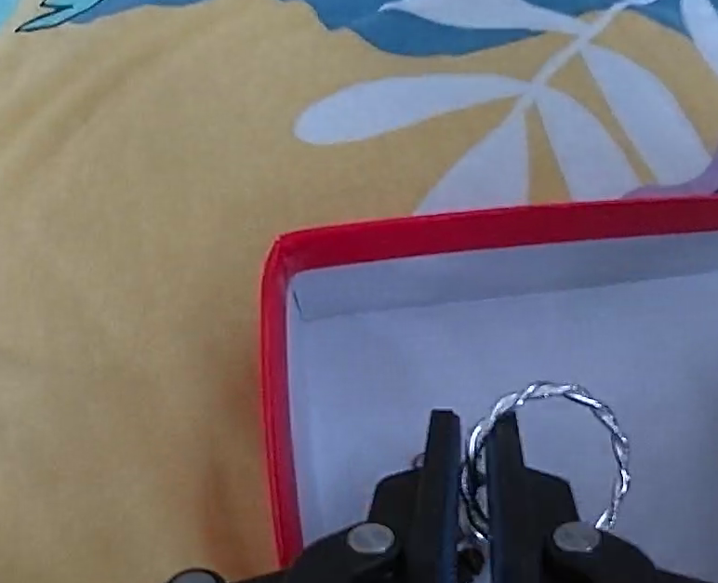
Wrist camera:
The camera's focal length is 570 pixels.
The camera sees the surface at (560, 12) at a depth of 227 mm.
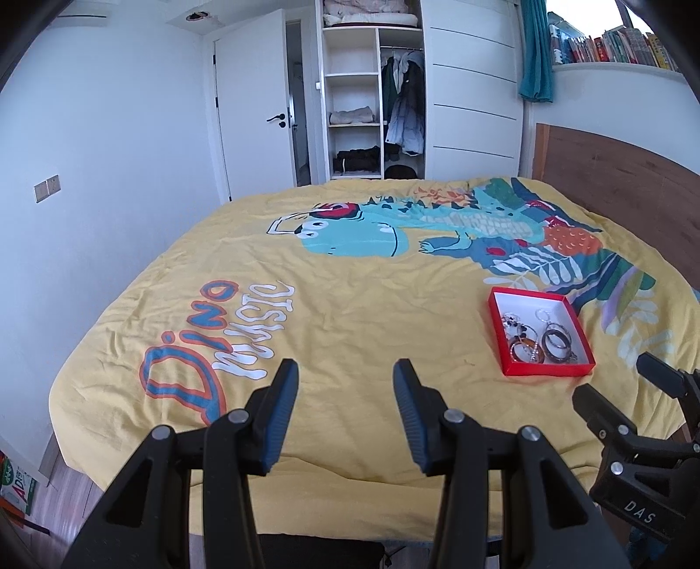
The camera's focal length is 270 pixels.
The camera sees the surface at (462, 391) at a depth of 363 mm.
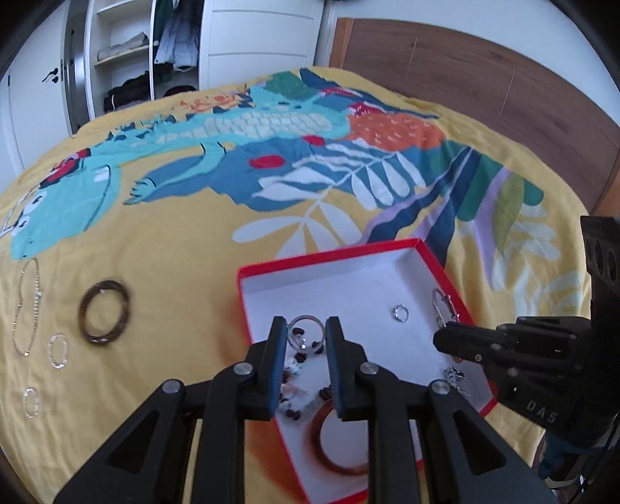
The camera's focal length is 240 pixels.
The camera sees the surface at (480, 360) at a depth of 106 mm.
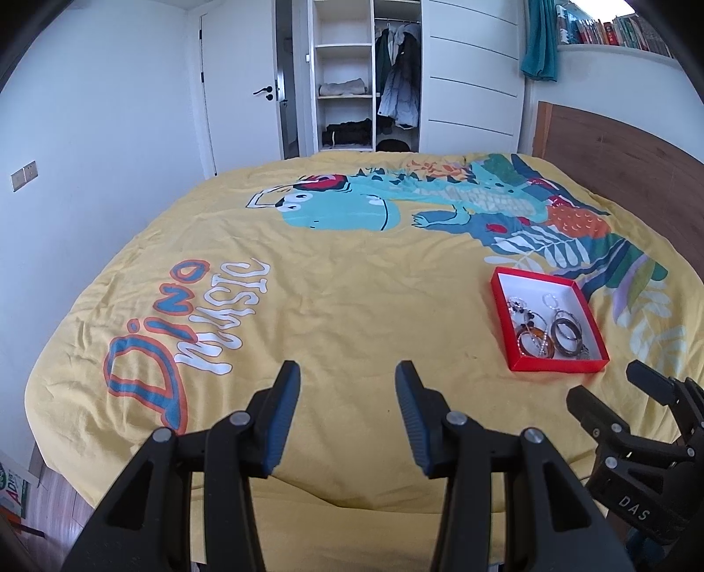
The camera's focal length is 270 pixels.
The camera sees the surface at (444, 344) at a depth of 369 mm.
